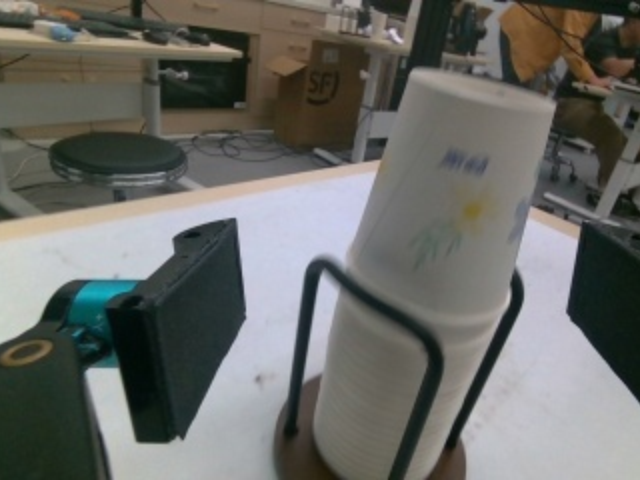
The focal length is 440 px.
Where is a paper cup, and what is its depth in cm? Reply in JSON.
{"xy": [435, 249], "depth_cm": 15.8}
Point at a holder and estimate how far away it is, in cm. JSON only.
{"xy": [305, 457], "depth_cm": 22.6}
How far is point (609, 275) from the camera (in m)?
0.090
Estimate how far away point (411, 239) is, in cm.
16.0
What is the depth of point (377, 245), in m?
0.170
